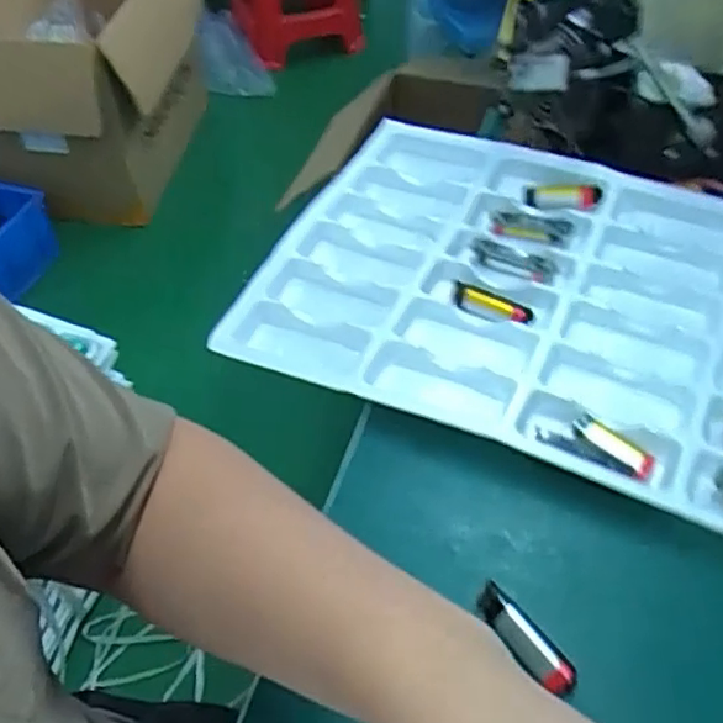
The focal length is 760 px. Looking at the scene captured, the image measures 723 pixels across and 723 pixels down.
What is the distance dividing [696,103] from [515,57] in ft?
0.515

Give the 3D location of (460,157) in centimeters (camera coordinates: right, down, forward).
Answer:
(9.4, -19.4, 72.1)

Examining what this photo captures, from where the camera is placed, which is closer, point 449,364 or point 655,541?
point 655,541

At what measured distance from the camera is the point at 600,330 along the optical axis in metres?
0.573

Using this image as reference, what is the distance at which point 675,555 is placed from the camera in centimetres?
45.2

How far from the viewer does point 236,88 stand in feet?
8.315

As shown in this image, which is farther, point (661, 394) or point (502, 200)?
point (502, 200)

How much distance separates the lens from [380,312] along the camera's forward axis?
58.3 centimetres

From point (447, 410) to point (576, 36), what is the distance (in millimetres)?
364

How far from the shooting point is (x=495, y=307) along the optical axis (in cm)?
58.6

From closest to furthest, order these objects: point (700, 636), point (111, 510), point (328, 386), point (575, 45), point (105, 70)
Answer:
1. point (111, 510)
2. point (700, 636)
3. point (328, 386)
4. point (575, 45)
5. point (105, 70)

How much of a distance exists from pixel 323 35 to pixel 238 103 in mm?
443

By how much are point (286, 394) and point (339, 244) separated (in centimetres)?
16.6

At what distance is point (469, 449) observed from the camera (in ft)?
1.652

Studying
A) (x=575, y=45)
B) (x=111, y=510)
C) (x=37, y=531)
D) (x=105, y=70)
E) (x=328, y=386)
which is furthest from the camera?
(x=105, y=70)

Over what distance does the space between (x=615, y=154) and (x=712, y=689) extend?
45.5cm

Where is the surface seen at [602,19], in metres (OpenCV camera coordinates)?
(0.201, -0.286, 0.633)

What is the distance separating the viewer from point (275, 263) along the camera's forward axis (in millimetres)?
616

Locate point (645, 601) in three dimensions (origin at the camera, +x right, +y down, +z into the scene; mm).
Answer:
(166, 140, 442)

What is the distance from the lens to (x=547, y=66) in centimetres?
65.2

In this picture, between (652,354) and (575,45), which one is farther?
(575,45)

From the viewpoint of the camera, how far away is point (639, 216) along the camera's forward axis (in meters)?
0.657

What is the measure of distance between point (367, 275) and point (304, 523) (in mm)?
314
